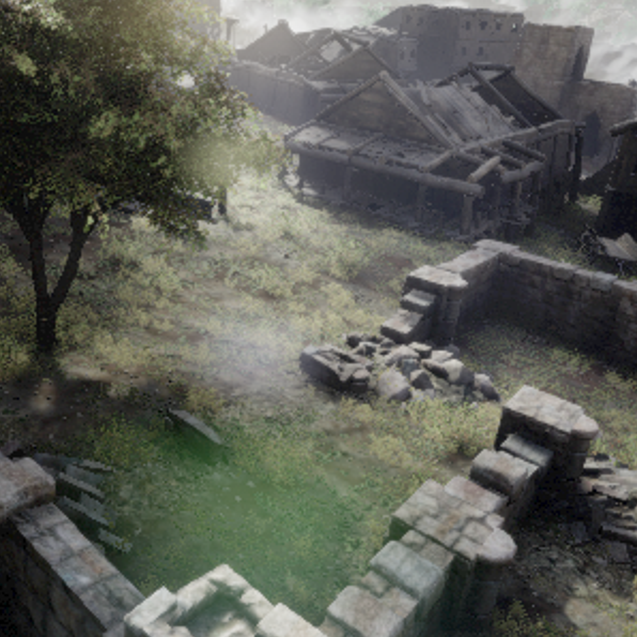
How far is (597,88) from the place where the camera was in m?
61.2

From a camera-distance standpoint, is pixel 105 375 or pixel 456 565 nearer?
pixel 456 565

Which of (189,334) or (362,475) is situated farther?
(189,334)

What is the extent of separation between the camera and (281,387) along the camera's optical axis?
16.5 m

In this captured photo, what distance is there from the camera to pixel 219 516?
39.9 feet

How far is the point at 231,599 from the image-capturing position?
273 inches

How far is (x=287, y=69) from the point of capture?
51.5 meters

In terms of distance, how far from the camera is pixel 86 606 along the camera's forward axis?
23.8 ft

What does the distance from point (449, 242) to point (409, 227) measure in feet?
6.77

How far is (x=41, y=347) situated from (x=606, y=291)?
17326mm

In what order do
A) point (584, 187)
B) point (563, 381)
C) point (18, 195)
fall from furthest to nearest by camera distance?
point (584, 187) → point (563, 381) → point (18, 195)

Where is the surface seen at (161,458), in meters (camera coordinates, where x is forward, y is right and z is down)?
(13.12, -3.03, 2.62)

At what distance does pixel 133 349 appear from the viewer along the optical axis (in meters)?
16.6

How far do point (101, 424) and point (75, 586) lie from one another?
6267mm

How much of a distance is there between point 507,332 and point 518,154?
18.6 meters

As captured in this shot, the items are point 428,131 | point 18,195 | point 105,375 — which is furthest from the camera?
point 428,131

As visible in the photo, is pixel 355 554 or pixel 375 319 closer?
pixel 355 554

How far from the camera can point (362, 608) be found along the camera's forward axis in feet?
30.4

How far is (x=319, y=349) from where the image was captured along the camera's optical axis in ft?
57.6

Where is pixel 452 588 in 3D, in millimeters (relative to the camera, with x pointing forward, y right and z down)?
(10770, 1877, 3874)

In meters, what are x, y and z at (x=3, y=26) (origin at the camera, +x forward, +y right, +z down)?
(10.14, -5.10, -4.72)

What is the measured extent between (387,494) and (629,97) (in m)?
57.2

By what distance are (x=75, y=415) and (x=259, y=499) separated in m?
4.00
